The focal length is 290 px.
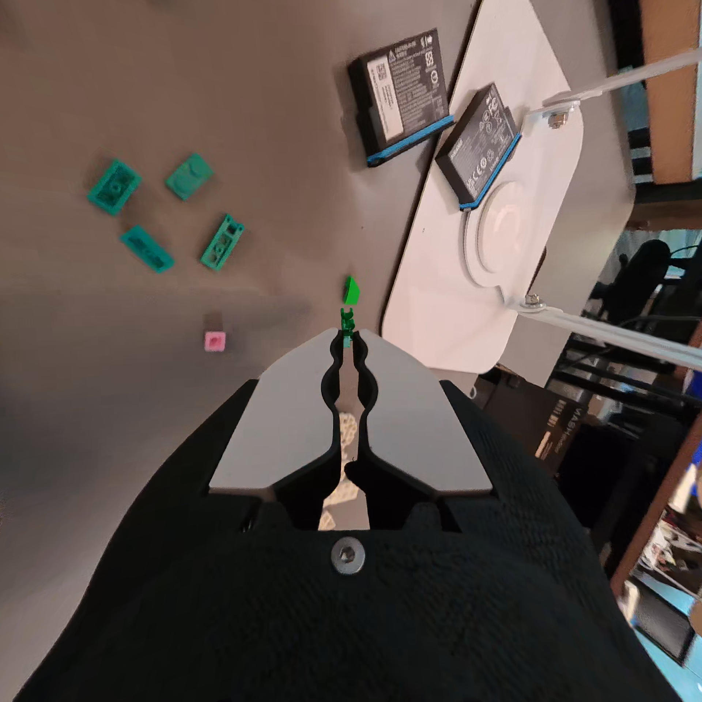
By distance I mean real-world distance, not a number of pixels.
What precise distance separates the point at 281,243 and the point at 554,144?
0.785 feet

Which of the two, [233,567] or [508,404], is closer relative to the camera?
[233,567]

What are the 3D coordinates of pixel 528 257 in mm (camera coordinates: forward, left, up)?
(259, -156, 82)

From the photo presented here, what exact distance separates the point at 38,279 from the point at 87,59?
6.9cm

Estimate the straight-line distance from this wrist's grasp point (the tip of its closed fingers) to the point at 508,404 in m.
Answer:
0.294

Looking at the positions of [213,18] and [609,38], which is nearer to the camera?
[213,18]

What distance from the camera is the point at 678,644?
1498mm

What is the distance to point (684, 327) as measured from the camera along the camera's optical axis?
110.6 cm

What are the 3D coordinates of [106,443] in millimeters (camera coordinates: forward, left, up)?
(124, 103, -39)

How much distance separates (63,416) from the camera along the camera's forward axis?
0.113 metres

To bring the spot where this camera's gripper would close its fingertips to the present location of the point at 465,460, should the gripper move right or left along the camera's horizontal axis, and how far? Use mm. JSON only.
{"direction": "right", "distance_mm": 28}

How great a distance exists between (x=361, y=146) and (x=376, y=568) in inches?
6.66

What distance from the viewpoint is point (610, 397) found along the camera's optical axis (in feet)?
4.679

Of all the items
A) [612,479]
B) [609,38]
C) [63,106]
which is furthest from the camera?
[612,479]

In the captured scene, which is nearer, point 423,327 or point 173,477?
point 173,477

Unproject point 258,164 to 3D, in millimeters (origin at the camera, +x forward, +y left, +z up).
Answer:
(124, 39, 78)

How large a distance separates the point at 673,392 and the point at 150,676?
148.4 cm

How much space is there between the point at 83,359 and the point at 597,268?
1.646ft

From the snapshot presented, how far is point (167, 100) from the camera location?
102 millimetres

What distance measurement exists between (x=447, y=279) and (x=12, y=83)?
0.688 ft

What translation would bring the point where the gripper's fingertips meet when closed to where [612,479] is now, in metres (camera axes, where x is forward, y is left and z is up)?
(1.081, -1.088, -0.541)

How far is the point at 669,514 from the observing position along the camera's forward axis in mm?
1112

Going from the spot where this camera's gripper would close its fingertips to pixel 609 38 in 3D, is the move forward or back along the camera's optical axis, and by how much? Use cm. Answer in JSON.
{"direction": "forward", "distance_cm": 9.0}

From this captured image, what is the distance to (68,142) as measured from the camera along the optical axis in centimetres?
9.2

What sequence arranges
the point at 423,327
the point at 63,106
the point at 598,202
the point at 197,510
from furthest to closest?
1. the point at 598,202
2. the point at 423,327
3. the point at 63,106
4. the point at 197,510

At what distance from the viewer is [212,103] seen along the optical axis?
10.9 centimetres

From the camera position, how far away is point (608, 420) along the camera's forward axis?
300.7cm
